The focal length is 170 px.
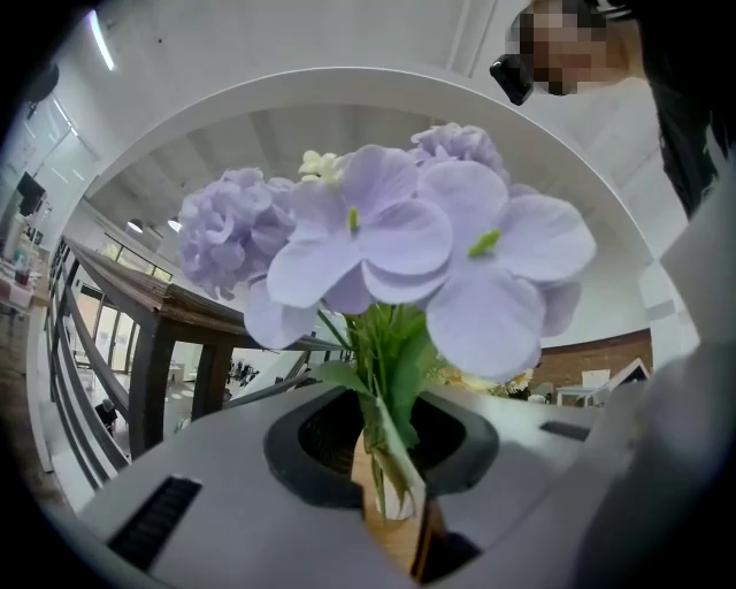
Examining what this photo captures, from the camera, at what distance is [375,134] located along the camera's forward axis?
1795 mm

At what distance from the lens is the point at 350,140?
193.8 cm

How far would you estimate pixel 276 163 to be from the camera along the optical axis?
2383mm

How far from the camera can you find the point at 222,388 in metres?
0.276

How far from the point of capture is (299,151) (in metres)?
2.148

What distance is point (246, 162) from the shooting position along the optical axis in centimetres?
229.3

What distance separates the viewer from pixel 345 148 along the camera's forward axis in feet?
6.763
